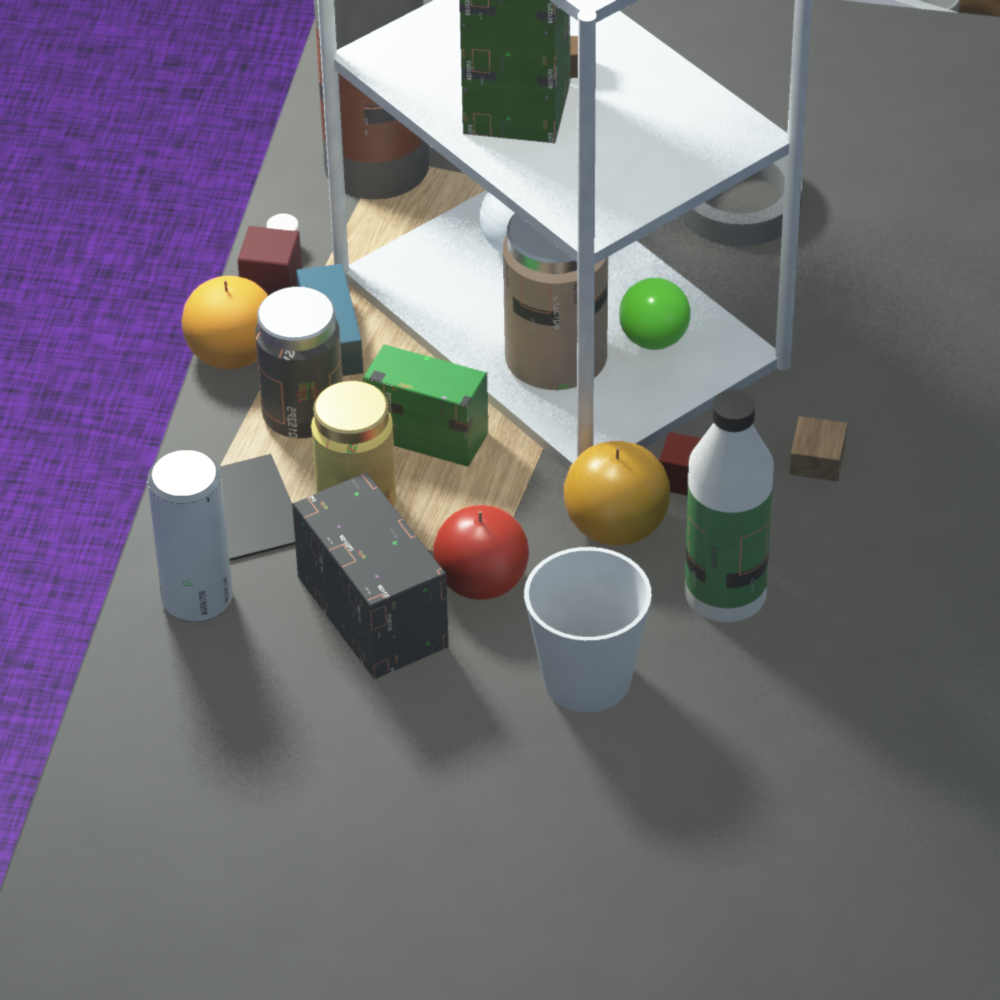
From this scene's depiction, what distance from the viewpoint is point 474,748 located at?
8.641 feet

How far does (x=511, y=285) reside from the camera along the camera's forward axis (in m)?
2.81

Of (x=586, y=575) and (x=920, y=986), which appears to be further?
(x=586, y=575)

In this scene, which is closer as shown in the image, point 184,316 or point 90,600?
point 184,316

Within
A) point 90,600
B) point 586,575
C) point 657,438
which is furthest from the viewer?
point 90,600

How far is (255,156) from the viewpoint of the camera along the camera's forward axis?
4.23 meters

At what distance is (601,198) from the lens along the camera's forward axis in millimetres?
2696

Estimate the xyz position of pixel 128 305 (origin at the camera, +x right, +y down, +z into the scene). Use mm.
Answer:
(-410, -214, 4056)

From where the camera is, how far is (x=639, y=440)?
2.83 metres

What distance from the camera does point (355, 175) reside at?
9.961ft

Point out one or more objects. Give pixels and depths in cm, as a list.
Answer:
- box [371, 575]: 264.3 cm
- can [190, 535]: 265.2 cm

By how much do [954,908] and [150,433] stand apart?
5.205 feet

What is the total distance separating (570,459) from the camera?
2820mm

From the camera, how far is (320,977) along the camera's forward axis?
249.4 centimetres

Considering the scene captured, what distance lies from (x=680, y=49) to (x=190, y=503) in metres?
0.78

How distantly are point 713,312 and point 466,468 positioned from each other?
0.25 metres

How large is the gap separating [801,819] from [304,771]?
0.35 m

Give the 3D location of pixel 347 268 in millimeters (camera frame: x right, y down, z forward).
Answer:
(-123, -187, 2970)
